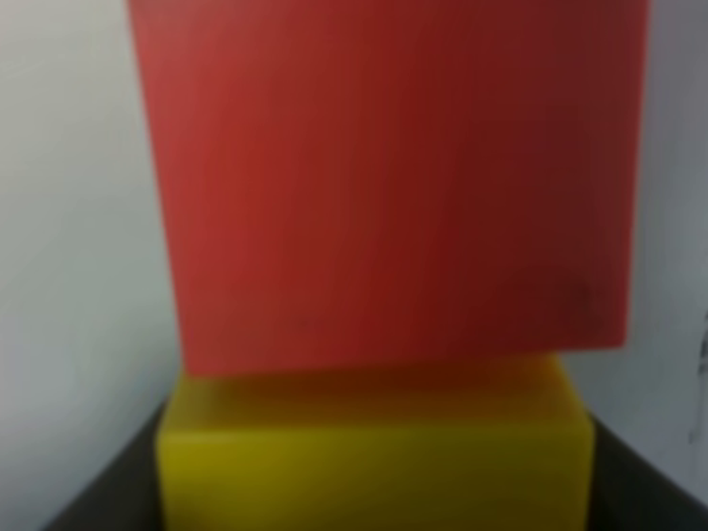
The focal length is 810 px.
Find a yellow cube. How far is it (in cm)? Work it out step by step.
Position in the image: (371, 451)
Opposite edges: (156, 442), (593, 442)
Span in the image = 593 − 156 = 437 px
Real span ≈ 4.6 cm
Distance from the camera = focal length × real span ÷ span in the image = 810 × 4.6 ÷ 437 = 8.5 cm
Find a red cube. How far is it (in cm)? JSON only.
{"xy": [385, 125], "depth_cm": 7.3}
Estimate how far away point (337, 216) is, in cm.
7.6
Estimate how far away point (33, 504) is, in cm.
10.2
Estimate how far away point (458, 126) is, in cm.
7.3
